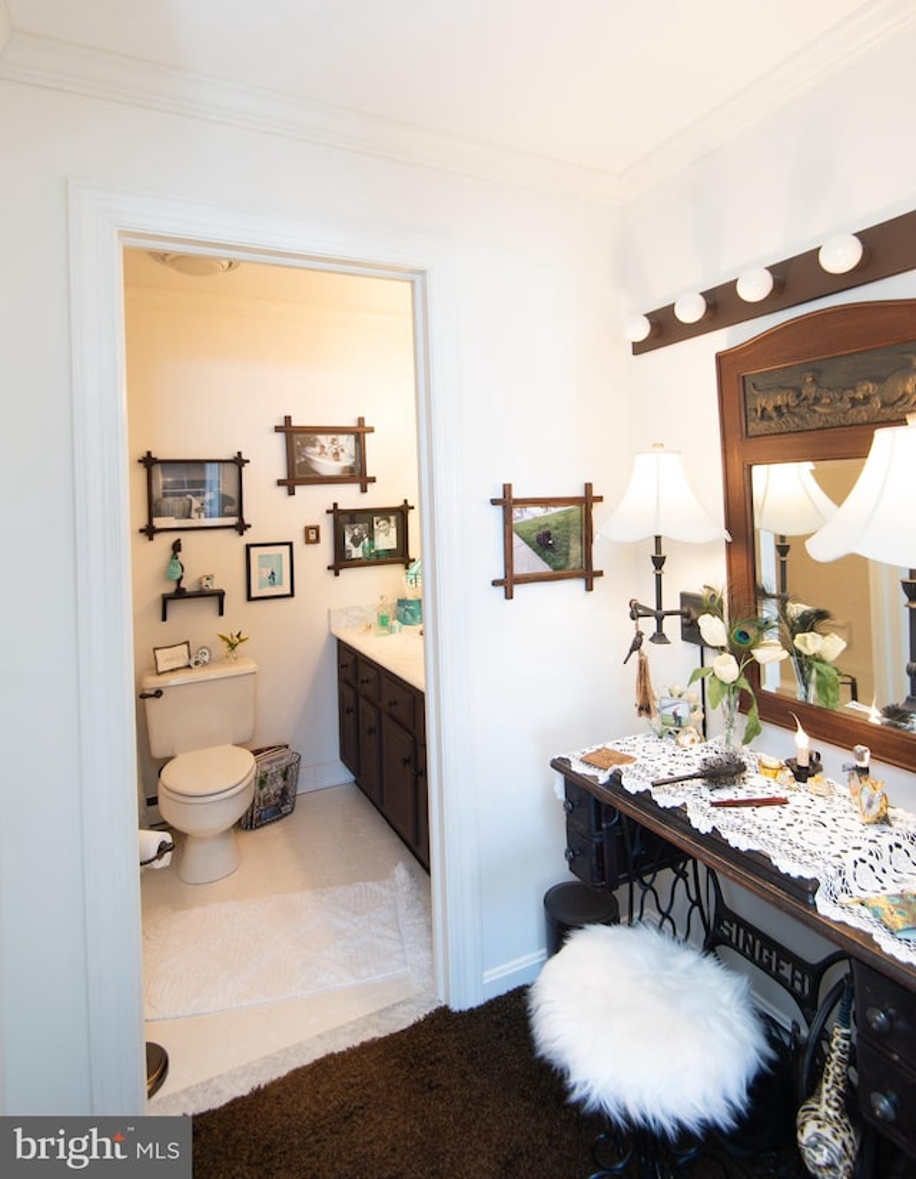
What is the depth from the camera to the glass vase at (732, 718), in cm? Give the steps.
Edge pixels: (729, 692), (734, 751)
Actual size across the line of sight ≈ 15.0 cm
Apparent size = √((734 - 729)² + (751 - 692)²) = 59 px
Focal length ≈ 640 px
Depth = focal length × actual size / apparent size = 640 × 15.0 / 59 = 162.7 cm
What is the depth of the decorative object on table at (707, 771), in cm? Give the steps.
Edge pixels: (652, 781), (745, 773)
Actual size across the line of sight ≈ 22.9 cm
Apparent size = √((745 - 652)² + (781 - 773)²) = 93 px
Depth = focal length × actual size / apparent size = 640 × 22.9 / 93 = 157.6 cm
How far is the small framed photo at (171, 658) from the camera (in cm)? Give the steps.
Edge pixels: (154, 661), (191, 654)
Actual size across the line of sight ≈ 18.0 cm
Apparent size = √((191 - 154)² + (661 - 654)²) = 38 px
Depth = focal length × actual size / apparent size = 640 × 18.0 / 38 = 303.2 cm
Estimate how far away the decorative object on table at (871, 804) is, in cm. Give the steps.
Edge pixels: (873, 779), (873, 824)
Actual size across the line of sight ≈ 9.4 cm
Apparent size = 824 - 779 = 45 px
Depth = focal length × actual size / apparent size = 640 × 9.4 / 45 = 133.7 cm
